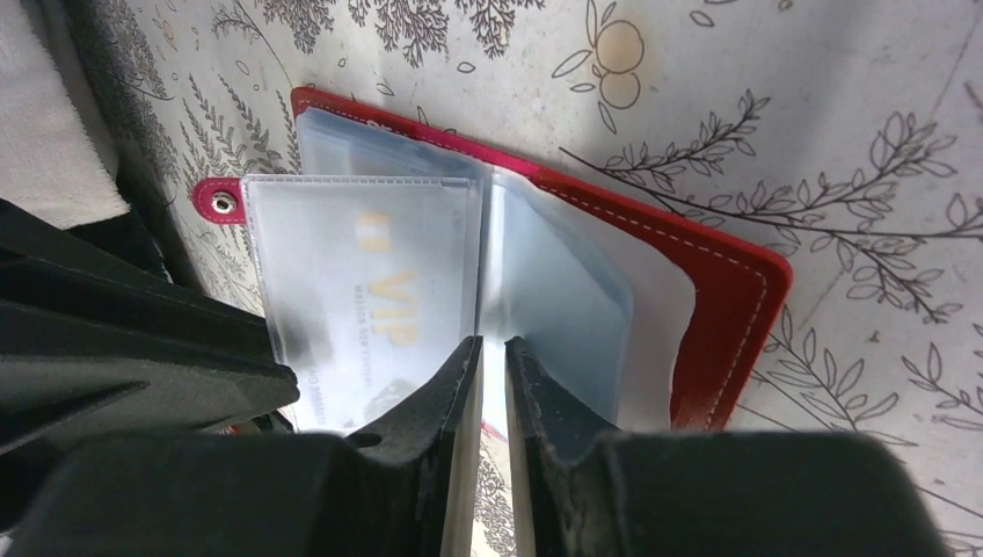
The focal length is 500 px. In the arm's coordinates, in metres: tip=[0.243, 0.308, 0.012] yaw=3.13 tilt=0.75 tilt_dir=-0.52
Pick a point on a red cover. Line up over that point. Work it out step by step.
Red cover: at (738, 273)
Spot straight below the gripper: (500, 340)
Offset right in the picture ≈ 0.059 m
Offset up in the picture ≈ 0.044 m
Picture right, in the arm's axes = (cos(yaw), sin(yaw)) = (cos(3.13), sin(3.13)) = (-1.000, 0.012)
Picture up, in the arm's axes = (-sin(yaw), cos(yaw)) = (-0.012, -1.000)
Move = offset right · picture right + offset up · picture up = 0.059 · (-1.000, 0.012) + 0.044 · (-0.012, -1.000) = (-0.060, -0.043) m
Target = tip + move = (0.243, 0.308) + (-0.060, -0.043) = (0.183, 0.265) m
Distance to move = √((-0.060)² + (-0.043)²) = 0.074 m
Lined up to begin with (within 0.02 m)? 0.074 ≥ 0.02, so no
